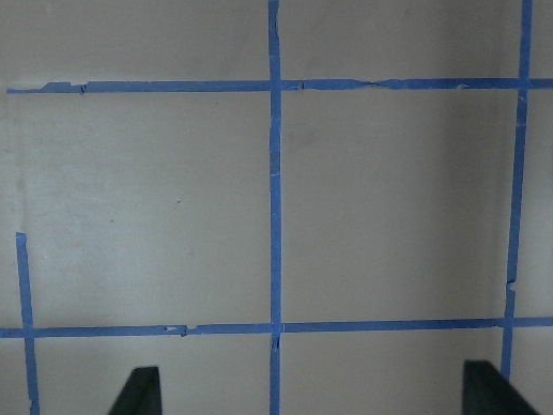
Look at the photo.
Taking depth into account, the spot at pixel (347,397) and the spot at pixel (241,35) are 38.0 cm apart.
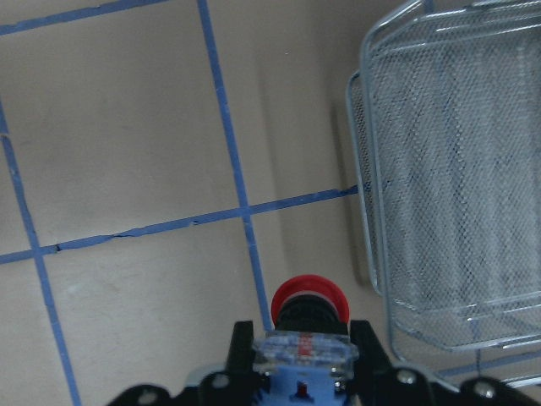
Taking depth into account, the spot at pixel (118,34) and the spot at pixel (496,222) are 45.6 cm apart.
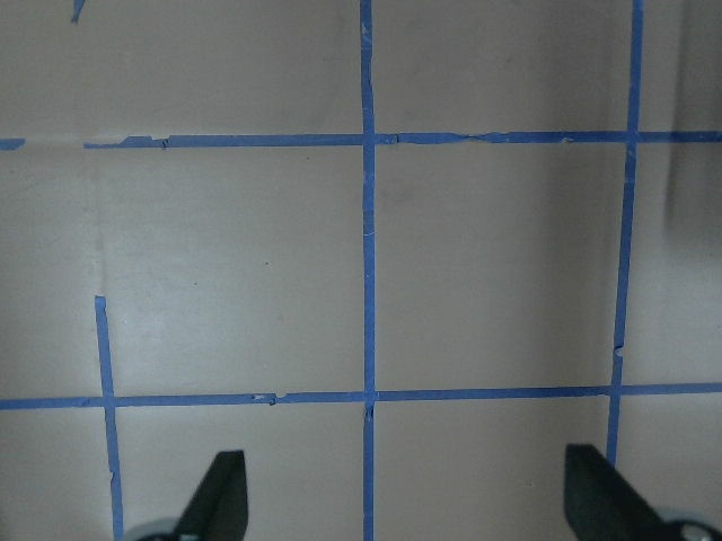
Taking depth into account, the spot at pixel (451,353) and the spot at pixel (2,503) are 46.3 cm apart.
